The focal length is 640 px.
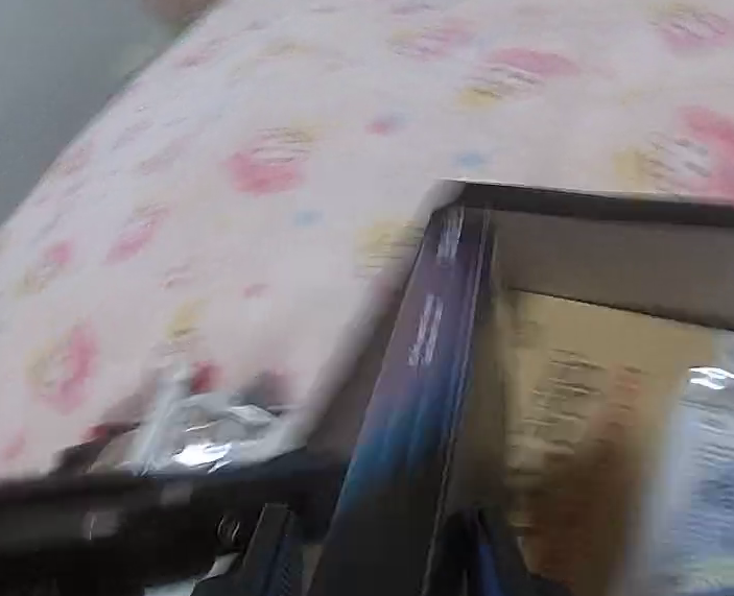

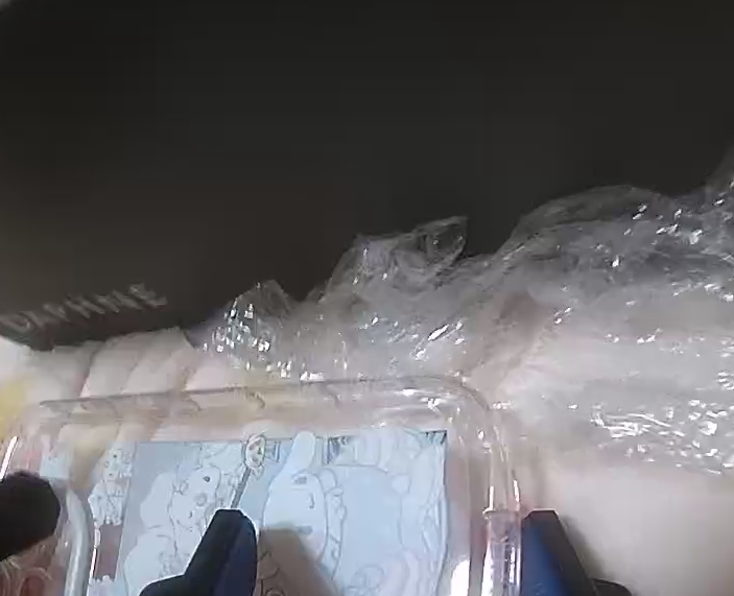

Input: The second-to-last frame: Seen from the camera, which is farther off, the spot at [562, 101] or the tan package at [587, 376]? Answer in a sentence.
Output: Of the pair the spot at [562, 101] and the tan package at [587, 376], the one farther out is the spot at [562, 101].
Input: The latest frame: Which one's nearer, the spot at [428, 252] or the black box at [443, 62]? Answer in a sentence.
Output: Comparing the spot at [428, 252] with the black box at [443, 62], the nearer to the camera is the black box at [443, 62].
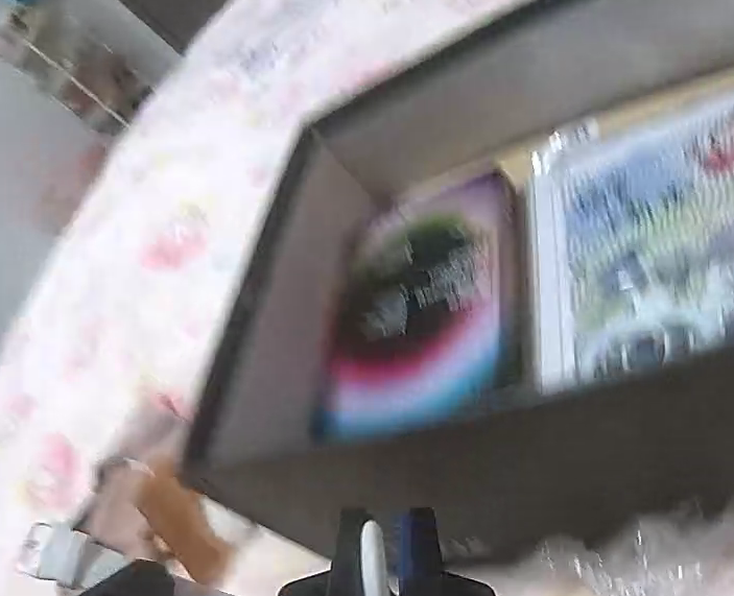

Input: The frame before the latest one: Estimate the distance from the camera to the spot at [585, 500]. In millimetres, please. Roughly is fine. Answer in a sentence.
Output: Relative to the camera, the spot at [585, 500] sits at a depth of 113 mm.
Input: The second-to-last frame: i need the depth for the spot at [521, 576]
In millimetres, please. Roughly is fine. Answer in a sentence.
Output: The range from the camera to the spot at [521, 576] is 100 mm.
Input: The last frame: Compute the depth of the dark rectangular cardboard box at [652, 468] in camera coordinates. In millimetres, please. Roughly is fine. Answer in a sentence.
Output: In camera coordinates, the dark rectangular cardboard box at [652, 468] has a depth of 166 mm.
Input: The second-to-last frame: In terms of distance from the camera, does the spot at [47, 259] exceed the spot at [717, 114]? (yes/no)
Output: yes
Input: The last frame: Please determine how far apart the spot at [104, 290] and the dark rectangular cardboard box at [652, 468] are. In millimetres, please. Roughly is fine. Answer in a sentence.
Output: The spot at [104, 290] and the dark rectangular cardboard box at [652, 468] sit about 681 mm from each other.
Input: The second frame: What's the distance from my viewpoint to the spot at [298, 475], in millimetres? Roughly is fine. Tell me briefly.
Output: The depth at the spot at [298, 475] is 128 mm.
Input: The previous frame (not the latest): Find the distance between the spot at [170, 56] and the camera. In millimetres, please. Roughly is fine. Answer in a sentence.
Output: The spot at [170, 56] appears at a camera distance of 90 mm.
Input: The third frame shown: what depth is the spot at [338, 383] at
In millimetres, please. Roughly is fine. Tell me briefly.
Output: The depth of the spot at [338, 383] is 297 mm.
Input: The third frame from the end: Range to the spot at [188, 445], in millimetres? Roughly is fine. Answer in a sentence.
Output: The spot at [188, 445] has a depth from the camera of 390 mm.
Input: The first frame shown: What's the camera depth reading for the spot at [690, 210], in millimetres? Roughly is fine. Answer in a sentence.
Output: From the lens, the spot at [690, 210] is about 225 mm away.
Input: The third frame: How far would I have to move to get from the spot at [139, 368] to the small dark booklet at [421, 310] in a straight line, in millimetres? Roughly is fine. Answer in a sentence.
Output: From the spot at [139, 368] to the small dark booklet at [421, 310] it is 321 mm.
